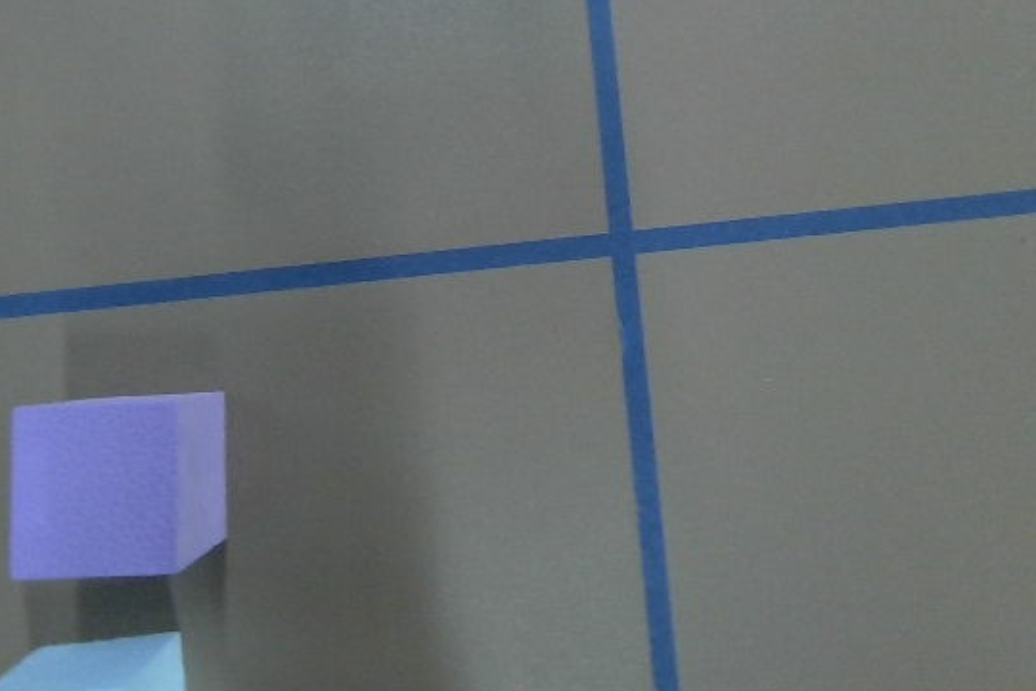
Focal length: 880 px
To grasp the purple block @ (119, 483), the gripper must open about 8.1 centimetres.
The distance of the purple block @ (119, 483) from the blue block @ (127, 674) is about 7.3 centimetres.
